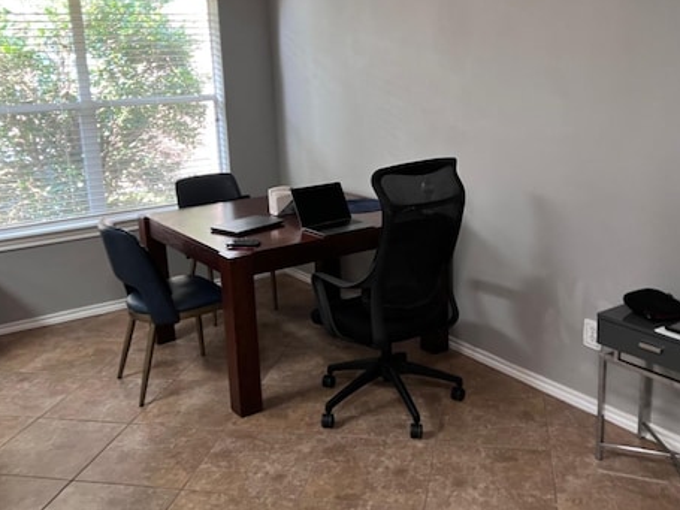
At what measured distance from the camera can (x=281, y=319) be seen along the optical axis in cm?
420

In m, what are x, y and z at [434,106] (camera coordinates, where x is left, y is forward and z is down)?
(-0.46, 3.42, -0.73)

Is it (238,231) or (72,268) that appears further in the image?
(72,268)

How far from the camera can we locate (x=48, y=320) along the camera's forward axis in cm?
426

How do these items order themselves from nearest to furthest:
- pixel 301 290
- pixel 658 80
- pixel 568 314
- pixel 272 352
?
pixel 658 80, pixel 568 314, pixel 272 352, pixel 301 290

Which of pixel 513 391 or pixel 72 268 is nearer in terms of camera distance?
pixel 513 391

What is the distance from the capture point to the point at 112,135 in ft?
14.3

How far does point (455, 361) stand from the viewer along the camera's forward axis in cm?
353

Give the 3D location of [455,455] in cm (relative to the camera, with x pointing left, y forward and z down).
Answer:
(-44, 269, 76)

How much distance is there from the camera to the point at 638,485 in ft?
8.08

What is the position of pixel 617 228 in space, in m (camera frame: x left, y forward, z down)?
(-1.07, 2.68, -0.10)

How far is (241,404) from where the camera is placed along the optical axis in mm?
3032

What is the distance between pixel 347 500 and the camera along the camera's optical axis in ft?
8.06

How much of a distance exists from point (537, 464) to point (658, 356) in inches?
25.1

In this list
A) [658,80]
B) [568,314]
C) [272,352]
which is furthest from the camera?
[272,352]

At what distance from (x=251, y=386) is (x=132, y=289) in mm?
766

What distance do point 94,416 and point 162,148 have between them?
1992 millimetres

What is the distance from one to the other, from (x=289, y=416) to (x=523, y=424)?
984 millimetres

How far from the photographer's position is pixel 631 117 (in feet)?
8.31

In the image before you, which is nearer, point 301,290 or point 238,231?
point 238,231

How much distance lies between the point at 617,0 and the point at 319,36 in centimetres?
208

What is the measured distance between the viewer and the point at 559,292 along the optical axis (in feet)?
9.84

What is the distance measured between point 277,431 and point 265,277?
2.20 m
